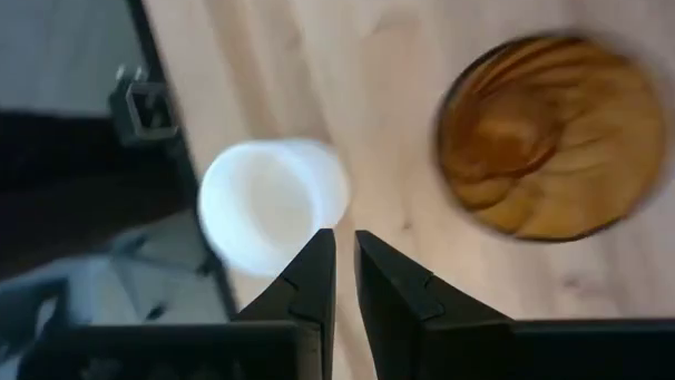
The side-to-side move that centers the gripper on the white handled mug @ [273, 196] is 4.7 cm to the left.
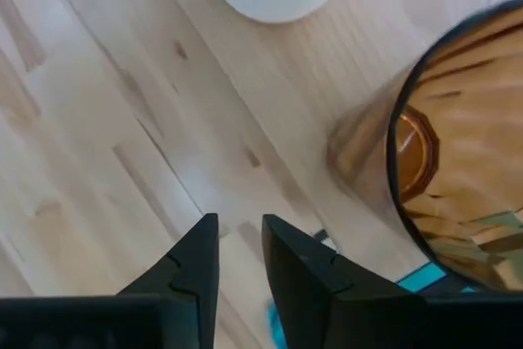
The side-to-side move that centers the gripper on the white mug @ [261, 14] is 1.7 cm to the right.
